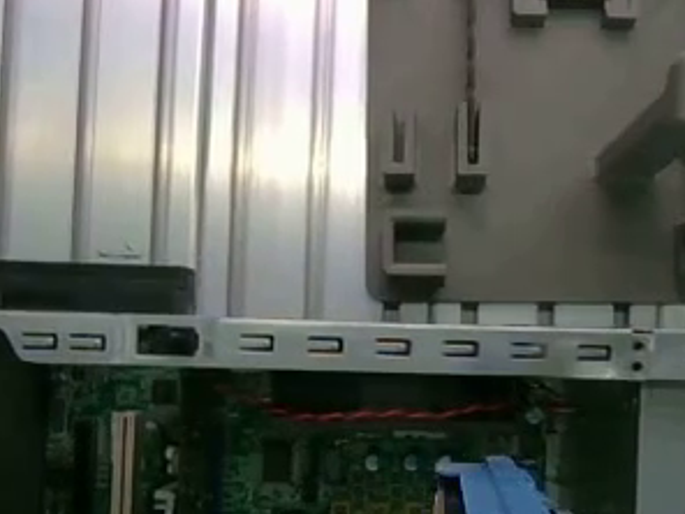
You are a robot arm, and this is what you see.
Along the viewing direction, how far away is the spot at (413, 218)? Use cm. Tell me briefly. The camera sees the spot at (413, 218) at a depth of 43.4 cm.
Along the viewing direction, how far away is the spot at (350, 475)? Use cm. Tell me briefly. The camera sees the spot at (350, 475) at a depth of 44.7 cm.
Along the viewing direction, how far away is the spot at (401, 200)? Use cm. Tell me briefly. The camera sees the spot at (401, 200) at a depth of 47.1 cm.
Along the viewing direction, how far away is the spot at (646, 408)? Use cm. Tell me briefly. The camera sees the spot at (646, 408) at a depth of 30.4 cm.
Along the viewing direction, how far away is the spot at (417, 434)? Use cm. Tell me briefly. The camera sees the spot at (417, 434) at a depth of 44.6 cm.
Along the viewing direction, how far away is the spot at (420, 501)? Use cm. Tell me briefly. The camera sees the spot at (420, 501) at a depth of 44.3 cm.
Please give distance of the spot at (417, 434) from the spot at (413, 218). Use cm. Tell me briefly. The real-world distance between the spot at (417, 434) and the spot at (413, 218) is approximately 10.5 cm.
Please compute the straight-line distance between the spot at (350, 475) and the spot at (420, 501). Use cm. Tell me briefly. The spot at (420, 501) lies at a distance from the spot at (350, 475) of about 3.6 cm.
